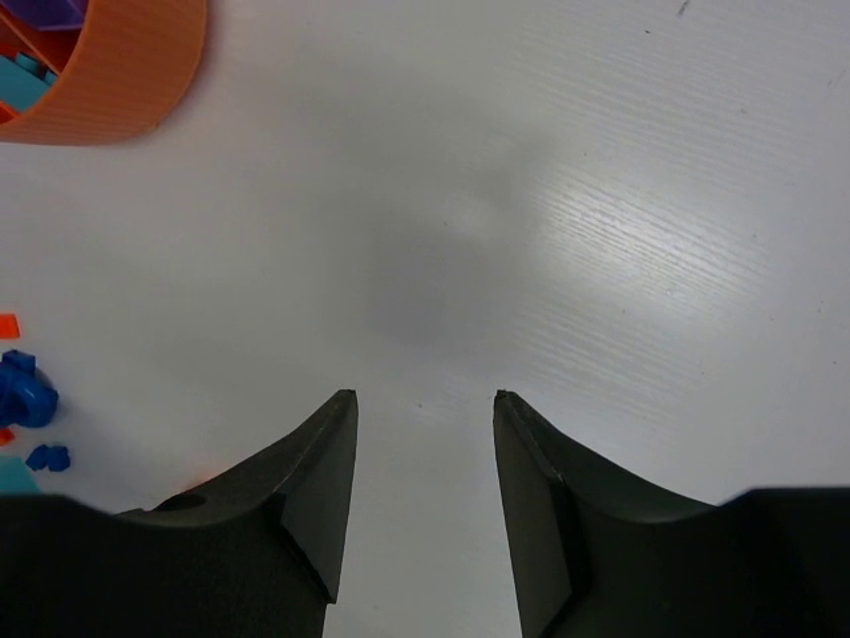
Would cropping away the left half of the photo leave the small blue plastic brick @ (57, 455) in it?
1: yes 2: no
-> 2
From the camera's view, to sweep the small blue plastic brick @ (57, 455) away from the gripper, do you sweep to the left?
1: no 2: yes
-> 2
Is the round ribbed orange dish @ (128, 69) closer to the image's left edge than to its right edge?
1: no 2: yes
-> 2
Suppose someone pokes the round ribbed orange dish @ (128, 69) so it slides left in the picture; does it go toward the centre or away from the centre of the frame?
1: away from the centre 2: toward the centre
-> 1
